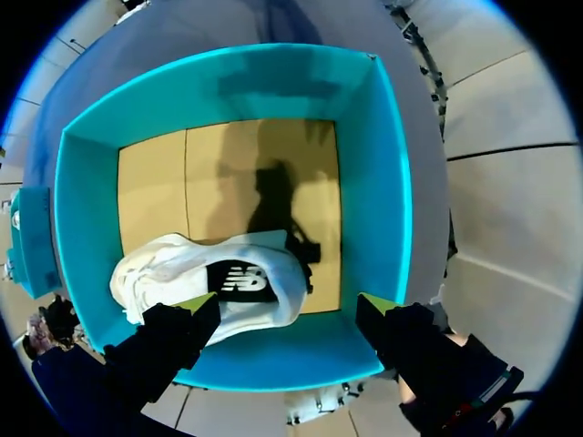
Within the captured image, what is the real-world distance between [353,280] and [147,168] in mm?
333

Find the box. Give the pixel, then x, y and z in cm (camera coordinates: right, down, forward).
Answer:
(383,181), at (7.7, -3.4, 14.3)

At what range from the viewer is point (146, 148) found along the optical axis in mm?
224

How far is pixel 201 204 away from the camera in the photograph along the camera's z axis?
24.1 cm

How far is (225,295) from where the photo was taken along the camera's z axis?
20.5cm

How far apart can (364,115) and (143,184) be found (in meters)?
0.309

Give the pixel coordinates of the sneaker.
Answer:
[199,272]

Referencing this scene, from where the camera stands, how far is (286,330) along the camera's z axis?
0.224 metres

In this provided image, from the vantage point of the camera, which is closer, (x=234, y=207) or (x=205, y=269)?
(x=205, y=269)

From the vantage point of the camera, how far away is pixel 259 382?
0.135 meters

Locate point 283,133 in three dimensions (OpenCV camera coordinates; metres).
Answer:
(-0.008, -0.121, 0.240)

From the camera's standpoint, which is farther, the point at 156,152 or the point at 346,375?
the point at 156,152

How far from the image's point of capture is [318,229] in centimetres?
25.4

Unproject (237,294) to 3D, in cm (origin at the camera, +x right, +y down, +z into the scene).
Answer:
(-6.0, 8.2, 20.5)

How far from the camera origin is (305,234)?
254 millimetres

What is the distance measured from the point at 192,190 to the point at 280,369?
0.800 ft

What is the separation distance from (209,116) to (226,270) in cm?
19.4

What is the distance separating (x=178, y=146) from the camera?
9.05 inches
